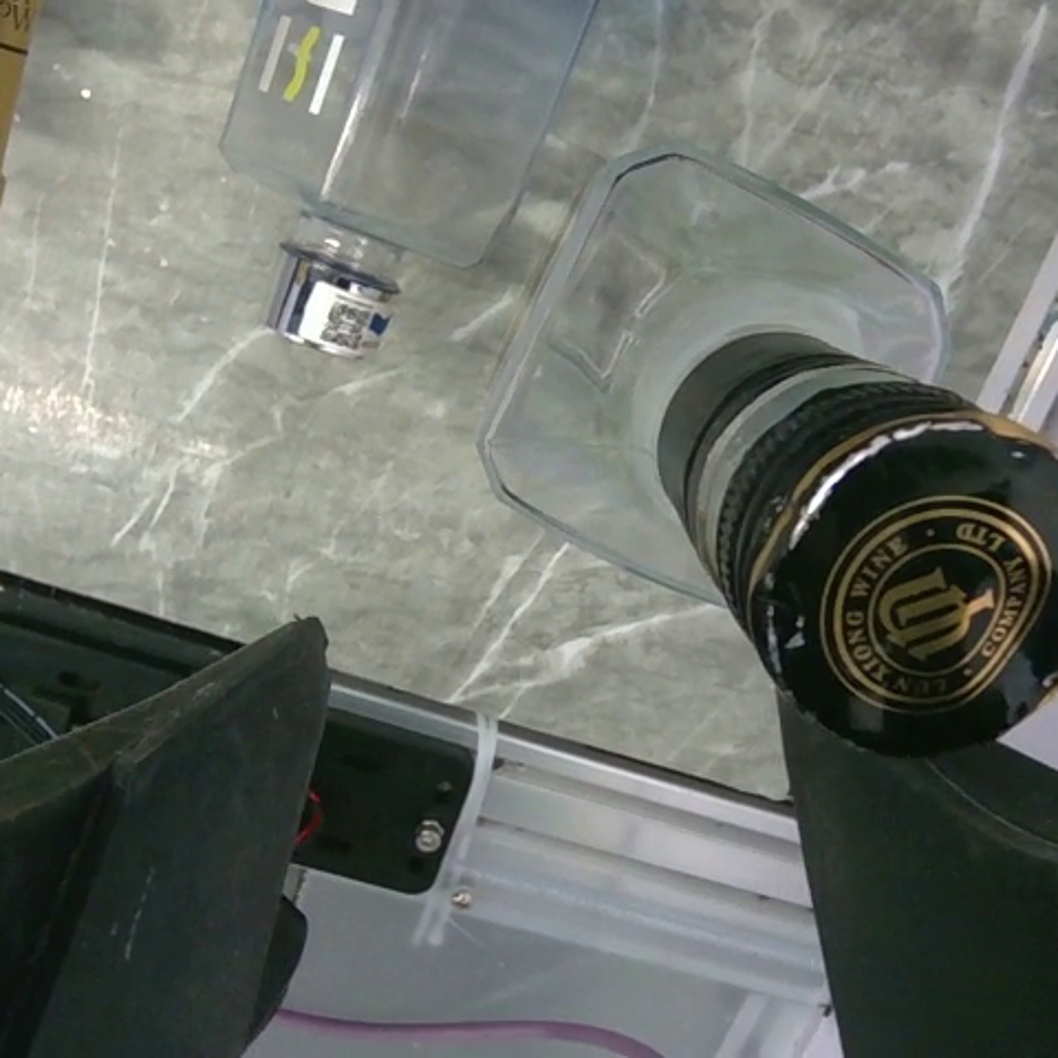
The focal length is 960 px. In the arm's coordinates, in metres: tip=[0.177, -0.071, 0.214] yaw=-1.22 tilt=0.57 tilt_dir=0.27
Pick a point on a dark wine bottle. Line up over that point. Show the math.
Dark wine bottle: pixel (893, 523)
Where the gripper would land: (544, 403)
Offset right in the picture ≈ 0.026 m
Offset up in the picture ≈ 0.042 m (as if seen from straight overhead; perspective puts the point's pixel below the landing spot)
Picture right, in the arm's axes = (cos(yaw), sin(yaw)) = (cos(-1.22), sin(-1.22)) = (0.344, -0.939)
Picture up, in the arm's axes = (-sin(yaw), cos(yaw)) = (0.939, 0.344)
Move = offset right * picture right + offset up * picture up = 0.026 * (0.344, -0.939) + 0.042 * (0.939, 0.344) = (0.048, -0.010) m
Goal = tip + move = (0.177, -0.071) + (0.048, -0.010) = (0.225, -0.081) m
Distance to move = sqrt(0.048^2 + (-0.010)^2) = 0.049 m
Lined up already (within 0.02 m)? 0.049 >= 0.02, so no
